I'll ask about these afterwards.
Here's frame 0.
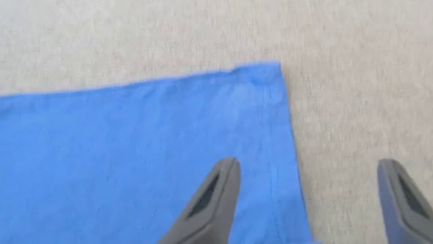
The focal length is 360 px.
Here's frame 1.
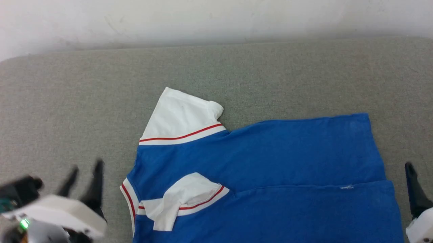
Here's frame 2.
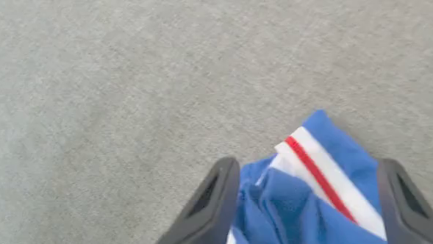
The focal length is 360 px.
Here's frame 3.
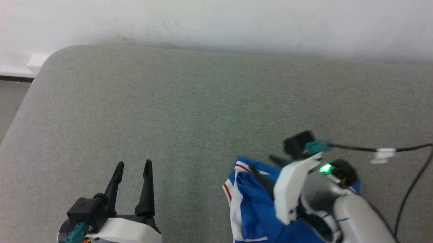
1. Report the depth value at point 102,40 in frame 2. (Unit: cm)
28.3 cm.
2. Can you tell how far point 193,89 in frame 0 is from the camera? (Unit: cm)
27.6 cm.
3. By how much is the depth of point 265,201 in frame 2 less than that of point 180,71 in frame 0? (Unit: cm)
14.0 cm.
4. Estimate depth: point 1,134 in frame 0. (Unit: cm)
28.1 cm.
